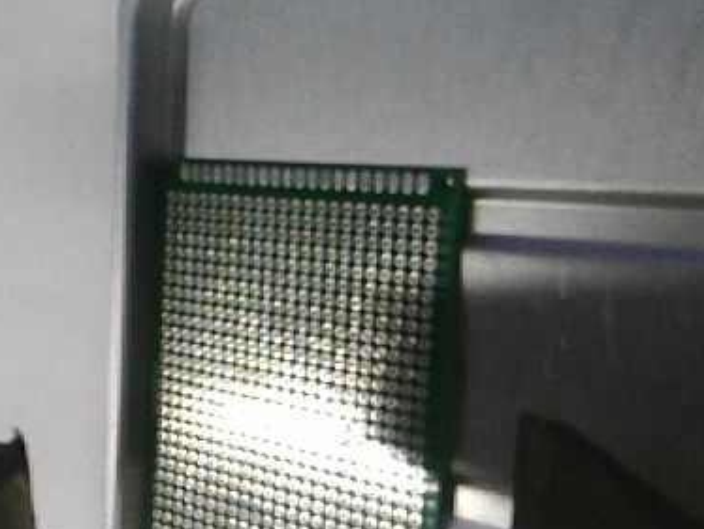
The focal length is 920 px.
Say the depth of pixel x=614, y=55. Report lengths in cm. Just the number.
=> 13.2
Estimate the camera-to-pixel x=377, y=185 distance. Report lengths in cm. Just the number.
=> 15.0
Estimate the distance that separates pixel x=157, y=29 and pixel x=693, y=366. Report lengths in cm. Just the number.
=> 10.6
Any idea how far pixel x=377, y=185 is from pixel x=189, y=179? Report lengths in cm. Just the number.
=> 3.9
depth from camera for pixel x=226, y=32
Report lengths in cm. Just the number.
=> 16.4
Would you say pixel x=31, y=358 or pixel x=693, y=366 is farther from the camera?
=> pixel x=31, y=358
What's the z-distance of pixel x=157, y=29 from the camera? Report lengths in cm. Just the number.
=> 16.8
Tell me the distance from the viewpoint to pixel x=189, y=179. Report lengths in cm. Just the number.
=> 16.8
